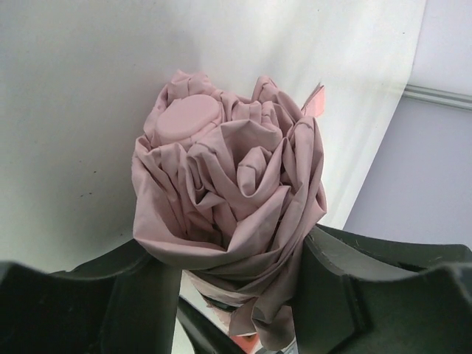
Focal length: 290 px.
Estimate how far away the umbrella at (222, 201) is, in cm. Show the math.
Physical span ≈ 6.4 cm
Opposite edges: (132, 179), (314, 224)
Span in pixels = √((314 - 132)² + (224 - 179)²) = 187 px
Distance from the camera = focal length × physical span / span in pixels = 290 × 6.4 / 187 = 9.9 cm
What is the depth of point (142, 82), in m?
0.105
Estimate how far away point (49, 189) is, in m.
0.091
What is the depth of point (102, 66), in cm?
9.1
